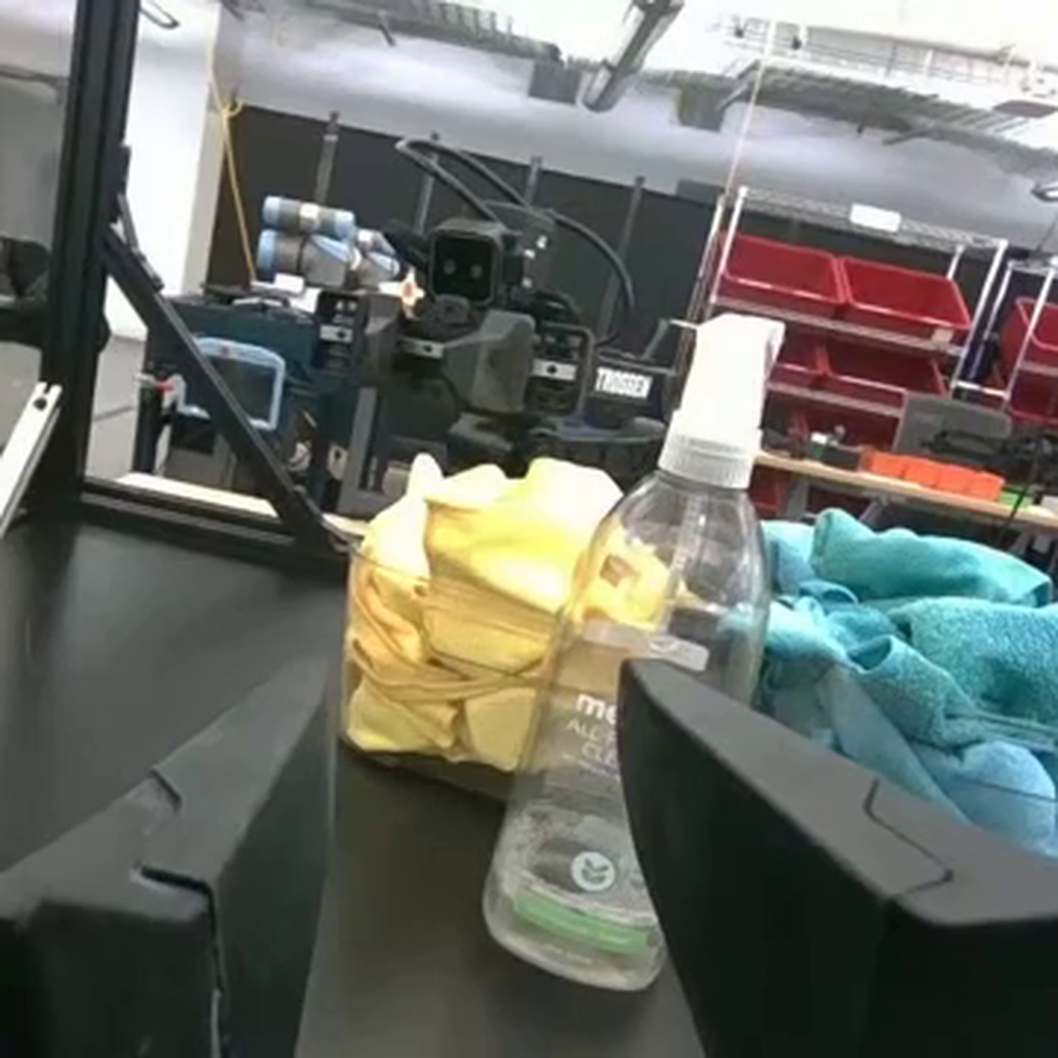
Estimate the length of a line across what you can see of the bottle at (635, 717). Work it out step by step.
True size ≈ 25.4 cm
Endpoints: (550, 972), (767, 322)
Size in pixels = sqrt((767 - 550)^2 + (972 - 322)^2) = 685 px
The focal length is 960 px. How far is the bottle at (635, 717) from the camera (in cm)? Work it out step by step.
Distance = focal length * true size / size in pixels = 960 * 25.4 / 685 = 35.6 cm
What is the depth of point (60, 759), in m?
0.441
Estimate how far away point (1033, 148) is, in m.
4.540
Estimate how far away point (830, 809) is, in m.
0.071
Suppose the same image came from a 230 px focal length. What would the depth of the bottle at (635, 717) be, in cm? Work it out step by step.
Distance = focal length * true size / size in pixels = 230 * 25.4 / 685 = 8.5 cm
